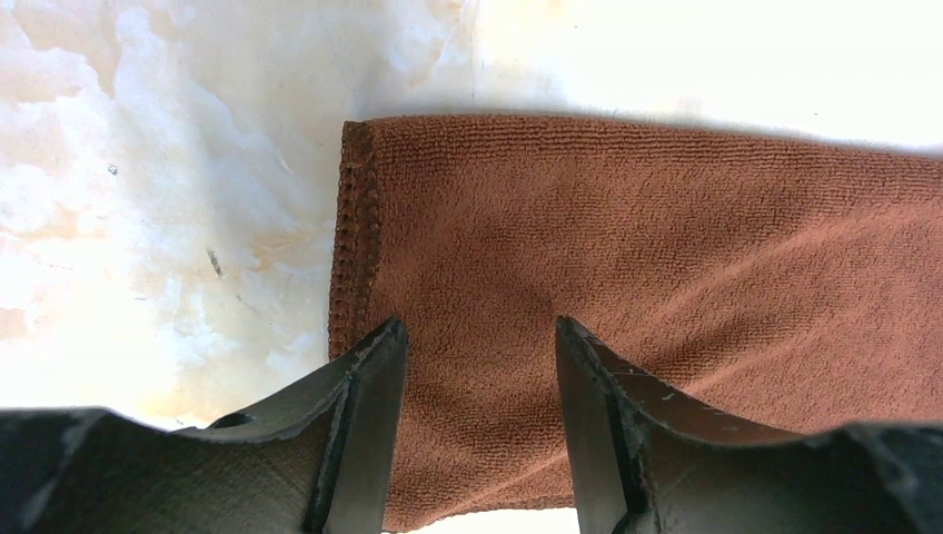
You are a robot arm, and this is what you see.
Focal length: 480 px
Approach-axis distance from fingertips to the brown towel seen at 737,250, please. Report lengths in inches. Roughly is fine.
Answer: Roughly 1 inch.
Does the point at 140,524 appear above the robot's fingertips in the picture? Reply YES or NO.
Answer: NO.
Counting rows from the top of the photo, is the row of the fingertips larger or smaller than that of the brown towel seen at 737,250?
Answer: The row number is larger for the fingertips.
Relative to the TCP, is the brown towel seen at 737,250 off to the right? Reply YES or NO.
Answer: YES.
